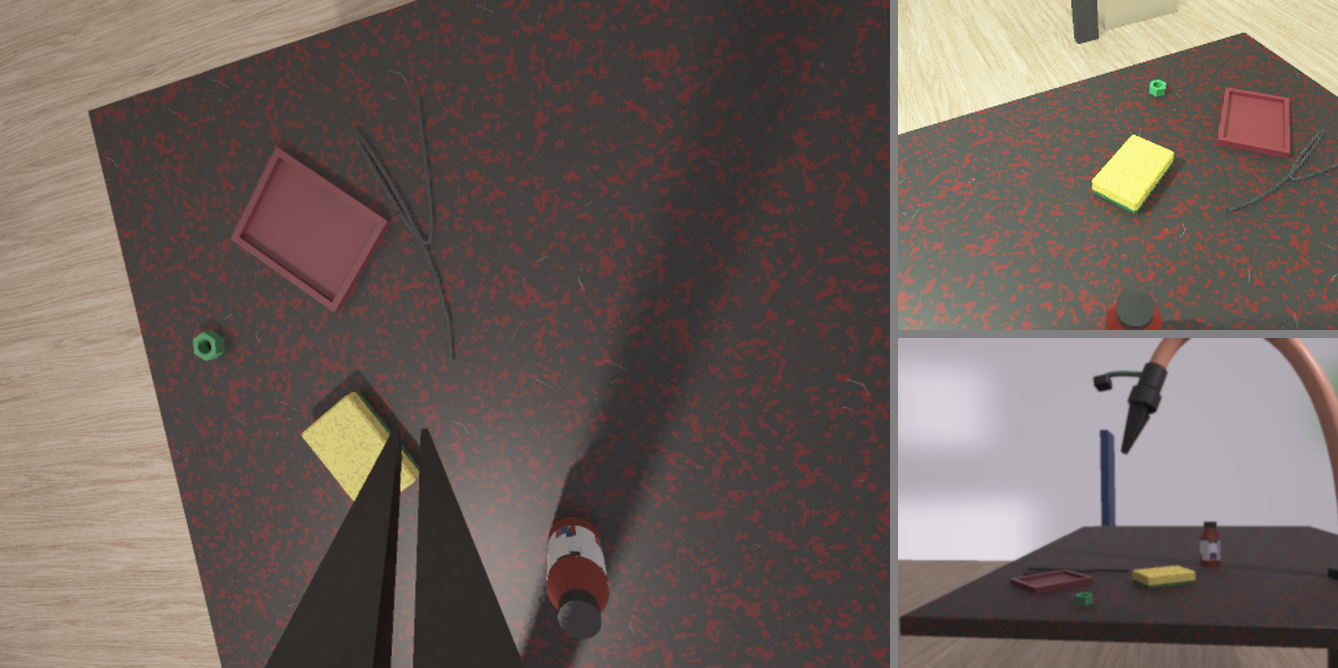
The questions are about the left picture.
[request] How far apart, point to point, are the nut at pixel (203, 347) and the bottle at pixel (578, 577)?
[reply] About 41 cm.
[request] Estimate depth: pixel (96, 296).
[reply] Pixel (96, 296) sits about 148 cm away.
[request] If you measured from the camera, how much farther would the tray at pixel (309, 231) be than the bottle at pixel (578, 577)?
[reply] It's 9 cm farther away.
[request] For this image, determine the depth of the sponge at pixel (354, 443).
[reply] Looks like 45 cm.
